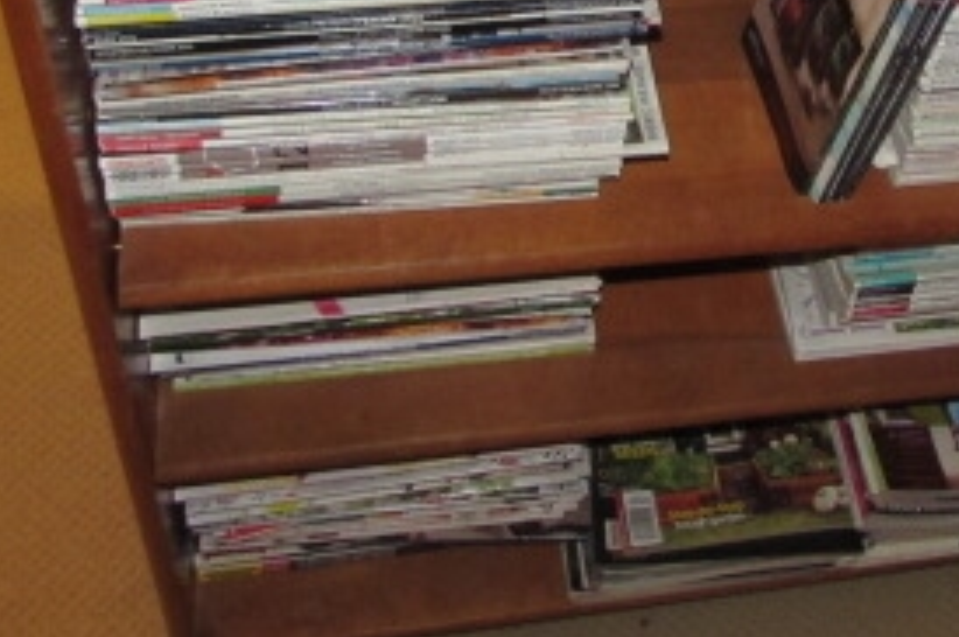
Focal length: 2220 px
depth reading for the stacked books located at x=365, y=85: 1171 millimeters
